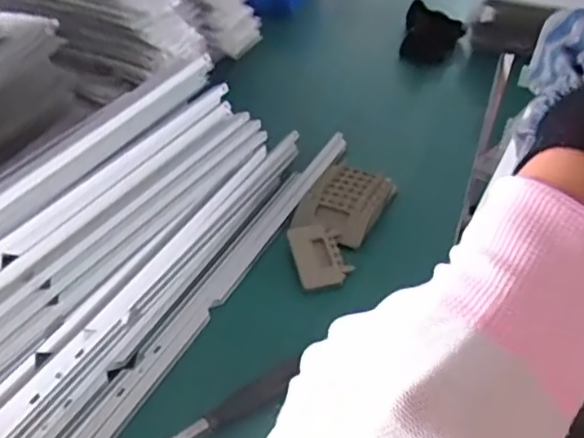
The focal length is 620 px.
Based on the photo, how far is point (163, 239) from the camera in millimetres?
648

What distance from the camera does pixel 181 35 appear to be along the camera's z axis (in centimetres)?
95.6

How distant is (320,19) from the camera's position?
4.497 ft

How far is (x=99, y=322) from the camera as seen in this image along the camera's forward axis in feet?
1.819

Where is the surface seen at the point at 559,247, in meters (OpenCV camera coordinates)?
(0.082, 0.009, 0.185)

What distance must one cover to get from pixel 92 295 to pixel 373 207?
313mm

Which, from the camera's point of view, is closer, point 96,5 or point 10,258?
point 10,258

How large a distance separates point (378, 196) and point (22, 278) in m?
0.379

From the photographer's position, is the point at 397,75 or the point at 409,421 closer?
the point at 409,421

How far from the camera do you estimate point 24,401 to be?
0.492m

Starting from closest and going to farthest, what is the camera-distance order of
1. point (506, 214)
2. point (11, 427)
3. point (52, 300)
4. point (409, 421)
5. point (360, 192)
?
point (409, 421)
point (506, 214)
point (11, 427)
point (52, 300)
point (360, 192)

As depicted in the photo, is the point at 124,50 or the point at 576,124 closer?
the point at 576,124

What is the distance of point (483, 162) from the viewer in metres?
0.768

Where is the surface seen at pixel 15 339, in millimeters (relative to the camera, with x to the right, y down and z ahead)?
(-218, 96, 499)

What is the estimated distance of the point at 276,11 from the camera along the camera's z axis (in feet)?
4.457

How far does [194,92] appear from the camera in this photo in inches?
29.72

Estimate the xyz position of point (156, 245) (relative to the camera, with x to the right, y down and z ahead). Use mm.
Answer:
(-137, 28, 637)

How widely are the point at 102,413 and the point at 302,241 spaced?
10.69 inches

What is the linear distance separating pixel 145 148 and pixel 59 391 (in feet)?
0.997

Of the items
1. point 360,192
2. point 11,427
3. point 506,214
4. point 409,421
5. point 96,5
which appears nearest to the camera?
point 409,421

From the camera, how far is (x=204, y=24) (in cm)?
103.6

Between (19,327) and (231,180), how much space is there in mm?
301

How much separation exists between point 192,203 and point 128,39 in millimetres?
321
